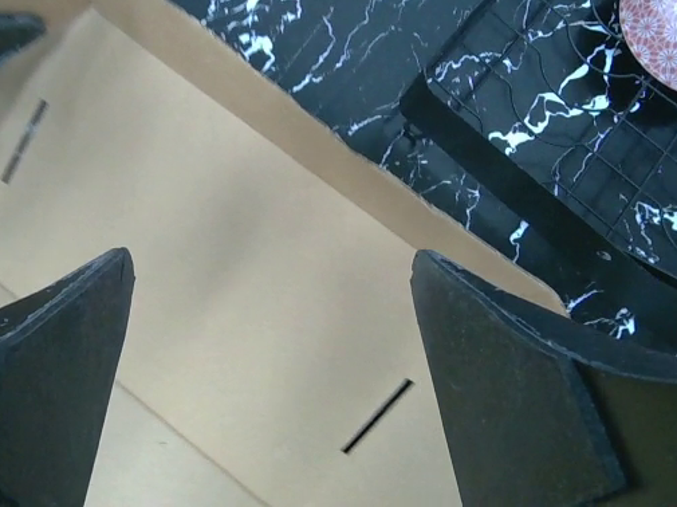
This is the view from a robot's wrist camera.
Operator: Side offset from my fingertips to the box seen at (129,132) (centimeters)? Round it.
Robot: left 9cm
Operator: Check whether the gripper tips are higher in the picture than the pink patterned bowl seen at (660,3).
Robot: no
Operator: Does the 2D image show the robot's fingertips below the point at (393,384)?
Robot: no
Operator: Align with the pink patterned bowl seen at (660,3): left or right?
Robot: right
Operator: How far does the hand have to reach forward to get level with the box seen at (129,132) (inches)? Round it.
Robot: ~7in
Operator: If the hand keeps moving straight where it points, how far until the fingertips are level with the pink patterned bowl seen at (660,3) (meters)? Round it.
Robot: ~0.24m
